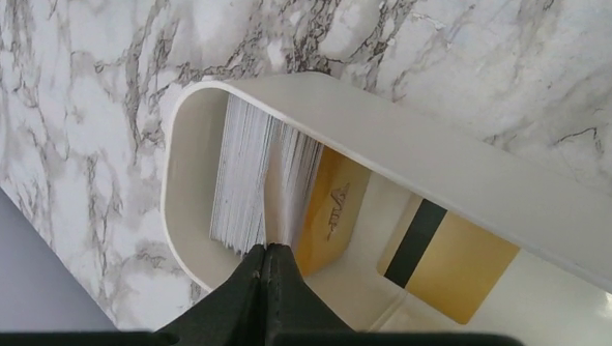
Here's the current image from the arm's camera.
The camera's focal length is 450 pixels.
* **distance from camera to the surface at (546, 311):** 0.208 metres
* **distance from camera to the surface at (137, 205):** 0.372 metres
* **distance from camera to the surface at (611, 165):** 0.181 metres
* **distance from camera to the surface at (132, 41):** 0.323 metres
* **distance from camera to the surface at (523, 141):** 0.197 metres
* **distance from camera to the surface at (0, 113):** 0.474 metres
